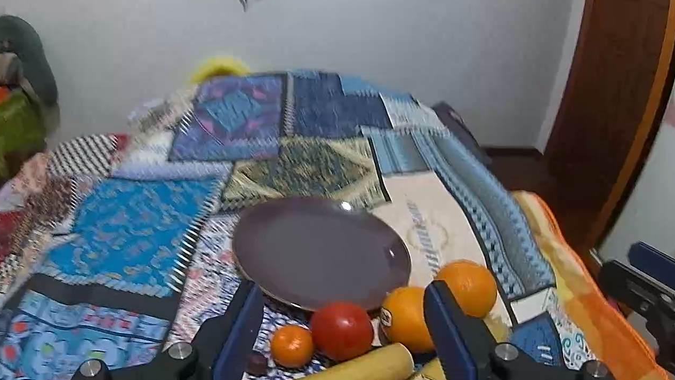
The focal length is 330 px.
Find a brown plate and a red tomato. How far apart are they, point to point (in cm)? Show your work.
Brown plate: at (312, 252), depth ~ 35.7 cm
Red tomato: at (342, 331), depth ~ 23.0 cm
Offset across the image ~ 5.3 cm
Depth offset = 35.7 - 23.0 = 12.7 cm
Straight-line distance = sqrt(offset across the image**2 + depth offset**2) = sqrt(5.3**2 + 12.7**2) = 13.8 cm
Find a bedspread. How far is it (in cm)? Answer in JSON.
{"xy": [137, 264], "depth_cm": 29.5}
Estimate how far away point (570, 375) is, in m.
0.06
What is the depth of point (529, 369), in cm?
6.4
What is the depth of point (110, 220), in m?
0.35
